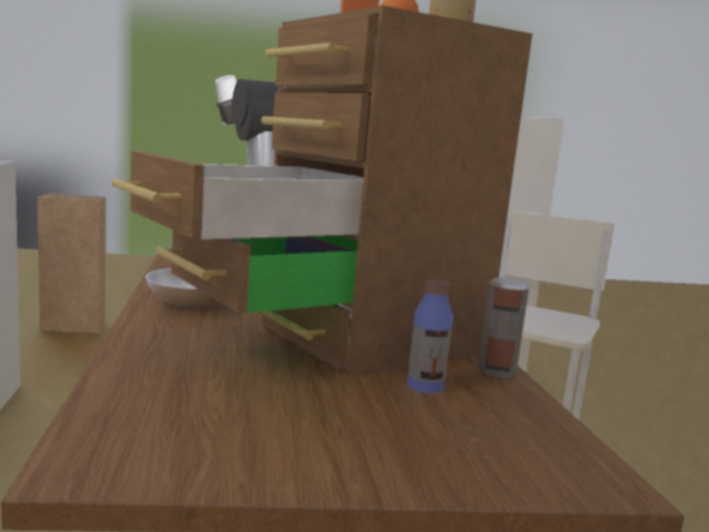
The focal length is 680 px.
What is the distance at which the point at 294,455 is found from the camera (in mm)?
682

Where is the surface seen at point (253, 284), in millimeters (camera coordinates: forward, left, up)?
(812, 121, -22)

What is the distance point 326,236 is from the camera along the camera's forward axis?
111.0 centimetres

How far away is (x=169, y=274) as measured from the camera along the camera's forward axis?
1235 millimetres

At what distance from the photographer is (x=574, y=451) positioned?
76.3cm

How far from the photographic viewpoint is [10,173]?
249.0cm

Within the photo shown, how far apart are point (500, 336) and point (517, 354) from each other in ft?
0.13

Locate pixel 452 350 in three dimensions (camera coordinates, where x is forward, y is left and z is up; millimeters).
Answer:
(1022, -143, -125)

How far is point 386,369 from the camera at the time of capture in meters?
0.95

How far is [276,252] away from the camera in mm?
1059

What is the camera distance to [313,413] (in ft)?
2.58

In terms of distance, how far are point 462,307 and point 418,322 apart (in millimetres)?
157

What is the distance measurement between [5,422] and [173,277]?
1.60 metres

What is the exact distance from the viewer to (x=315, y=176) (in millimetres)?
1026

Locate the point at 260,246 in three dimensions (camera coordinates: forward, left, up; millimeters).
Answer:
(1041, 144, 30)

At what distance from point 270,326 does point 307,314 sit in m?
0.11

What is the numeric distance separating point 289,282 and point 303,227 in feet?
0.23
